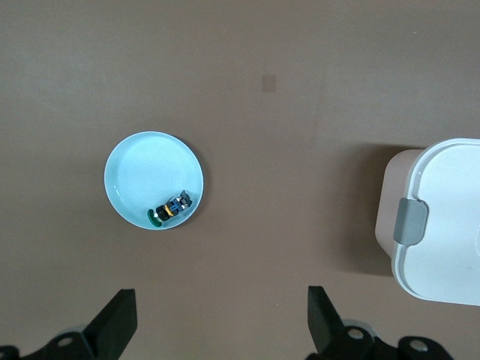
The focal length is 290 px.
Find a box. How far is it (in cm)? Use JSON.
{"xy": [443, 217], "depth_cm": 38.5}
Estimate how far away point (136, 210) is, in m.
0.555
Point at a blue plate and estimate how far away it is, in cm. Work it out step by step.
Location: (147, 169)
Endpoints: (104, 180), (203, 180)
Size in the image = 203 - 104 = 99 px
Actual size ≈ 18.6 cm
Distance from the camera = focal length * actual size / size in the image = 290 * 18.6 / 99 = 54.5 cm
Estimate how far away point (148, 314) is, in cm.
60.3
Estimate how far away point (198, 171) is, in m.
0.534
